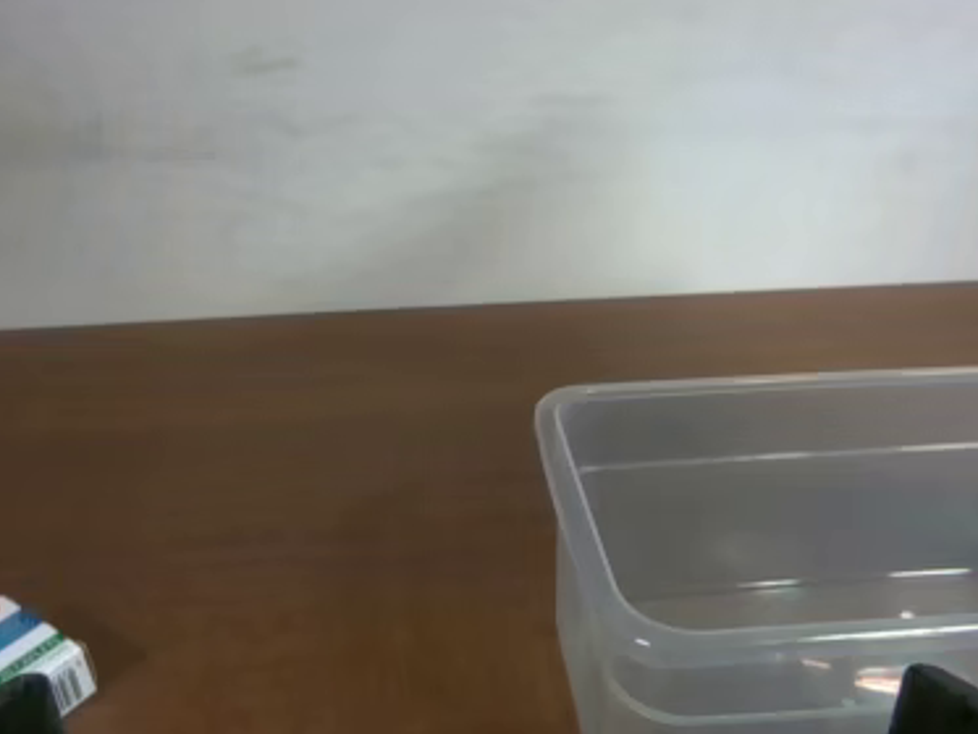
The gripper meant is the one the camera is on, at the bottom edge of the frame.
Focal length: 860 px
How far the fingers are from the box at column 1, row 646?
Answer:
273 mm
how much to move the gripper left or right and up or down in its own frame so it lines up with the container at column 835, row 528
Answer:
right by 143 mm, down by 122 mm
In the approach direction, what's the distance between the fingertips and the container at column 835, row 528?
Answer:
221 mm
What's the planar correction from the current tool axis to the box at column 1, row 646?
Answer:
left by 172 mm, down by 134 mm
